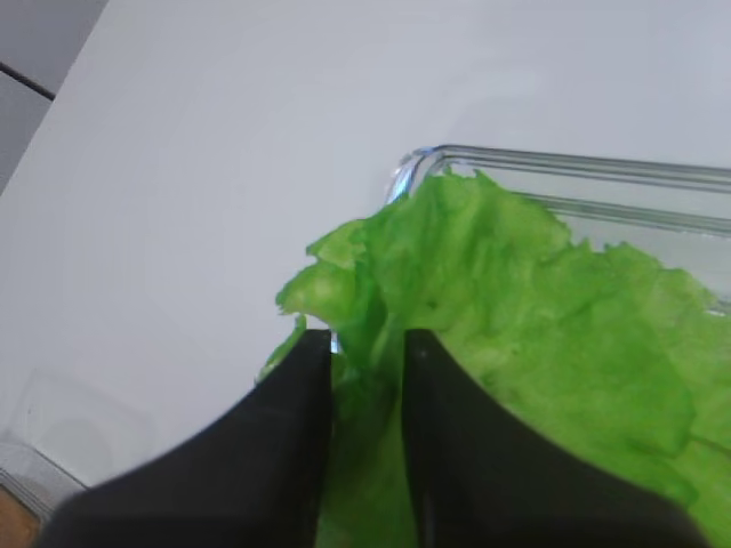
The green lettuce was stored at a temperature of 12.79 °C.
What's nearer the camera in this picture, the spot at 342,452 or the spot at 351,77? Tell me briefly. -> Looks like the spot at 342,452.
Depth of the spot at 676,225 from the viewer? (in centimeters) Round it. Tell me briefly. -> Its depth is about 14 cm.
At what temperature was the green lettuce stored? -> The green lettuce was stored at 12.79 °C.
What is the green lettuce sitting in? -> a clear, see-through container
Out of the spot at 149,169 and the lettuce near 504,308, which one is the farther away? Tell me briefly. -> It's the spot at 149,169.
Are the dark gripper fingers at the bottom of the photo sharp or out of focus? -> The dark gripper fingers are out of focus.
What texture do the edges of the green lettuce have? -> ruffled and frilly
